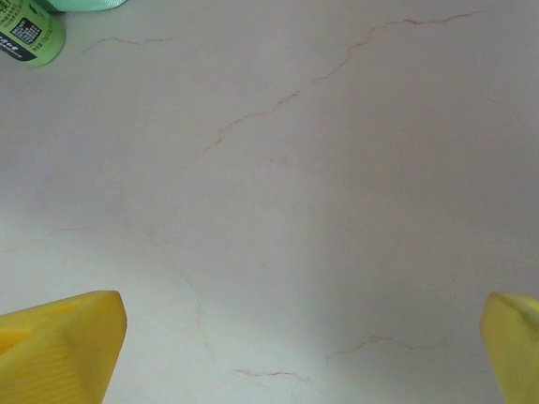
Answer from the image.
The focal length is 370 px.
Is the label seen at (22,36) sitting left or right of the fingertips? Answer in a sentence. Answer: The side of the gripper that the label seen at (22,36) is on is the left.
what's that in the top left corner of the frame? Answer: It's a bright green, rounded container with a dark printed label, partly cut off by the frame.
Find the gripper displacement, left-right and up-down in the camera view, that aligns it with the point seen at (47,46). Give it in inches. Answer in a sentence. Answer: You point straight at the point seen at (47,46) after moving 8.6 inches left and 1.3 inches up.
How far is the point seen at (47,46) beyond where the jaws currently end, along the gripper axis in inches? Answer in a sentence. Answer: The along-axis distance from the fingertips to the point seen at (47,46) works out to 10.2 inches.
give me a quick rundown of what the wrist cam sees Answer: A pale, marble-look surface with thin brownish veins, mostly empty, with yellow gripper fingers at the lower left and right and green items cut off at the top left.
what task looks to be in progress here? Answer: No clear task is visible, as the gripper is just open over the surface and not holding anything.
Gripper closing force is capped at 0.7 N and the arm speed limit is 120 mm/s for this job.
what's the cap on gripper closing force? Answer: 0.7 N
